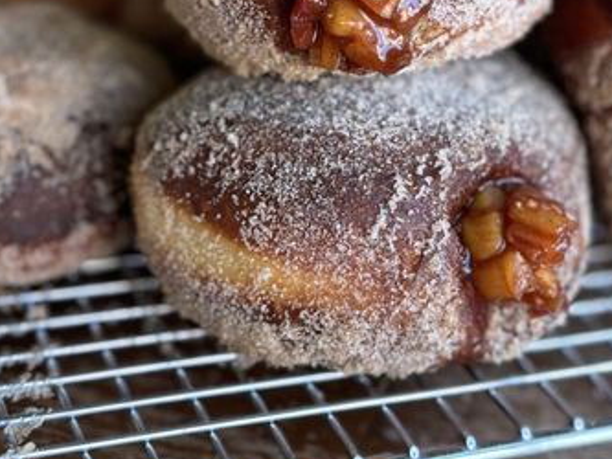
[request] Estimate depth: the cinnamon sugar donut at pixel (x=368, y=213). I need it in cm. Tell me briefly.
[reply] Around 33 centimetres.
[request] What's the range from the camera to pixel (x=184, y=454), in cm? Tell me briefly.
[reply] Pixel (x=184, y=454) sits about 34 centimetres away.
[request] What's the camera's distance to pixel (x=460, y=210), in cm? Tell me briefly.
[reply] Estimated at 33 centimetres.
